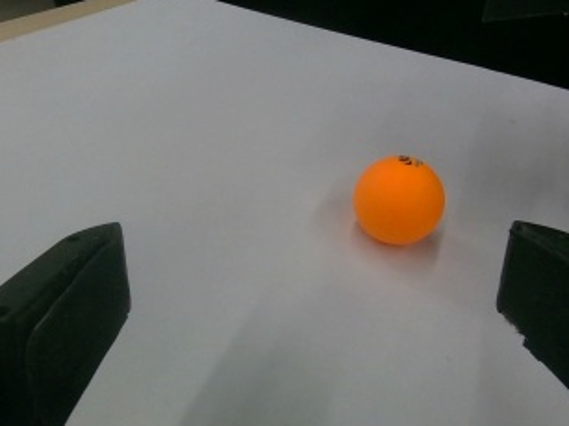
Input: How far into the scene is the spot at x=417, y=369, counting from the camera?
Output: About 15.1 cm
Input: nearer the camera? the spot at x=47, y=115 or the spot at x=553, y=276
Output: The spot at x=553, y=276
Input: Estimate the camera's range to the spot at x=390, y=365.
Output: About 15.1 cm
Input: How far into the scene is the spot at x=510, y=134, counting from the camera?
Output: About 28.2 cm
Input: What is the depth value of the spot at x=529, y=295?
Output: About 7.8 cm
